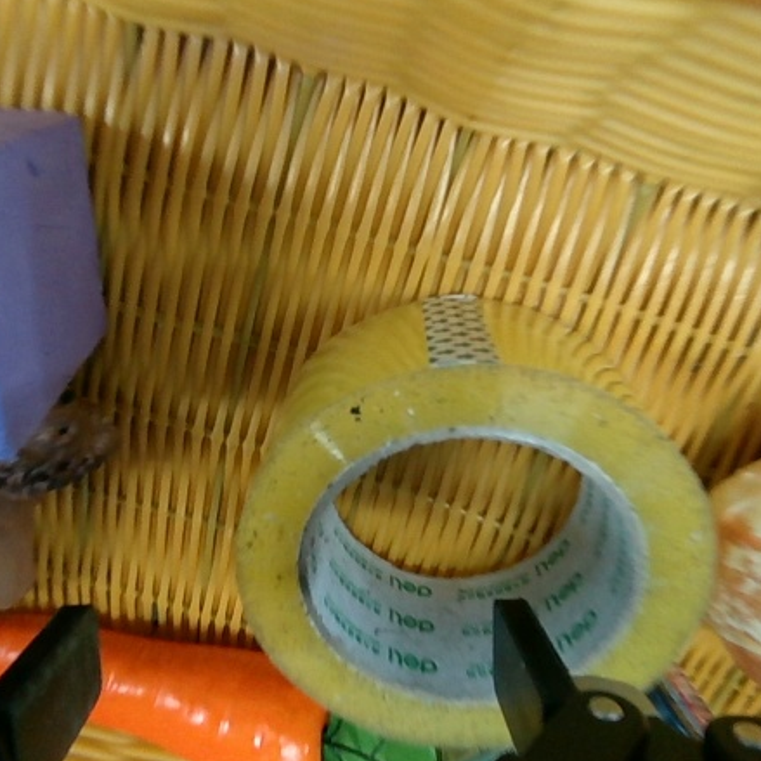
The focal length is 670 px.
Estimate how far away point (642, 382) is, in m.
0.182
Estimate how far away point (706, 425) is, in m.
0.186
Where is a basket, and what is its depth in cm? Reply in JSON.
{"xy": [340, 134], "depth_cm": 16.2}
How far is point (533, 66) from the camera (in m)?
0.125
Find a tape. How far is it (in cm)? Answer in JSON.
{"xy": [385, 642], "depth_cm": 18.6}
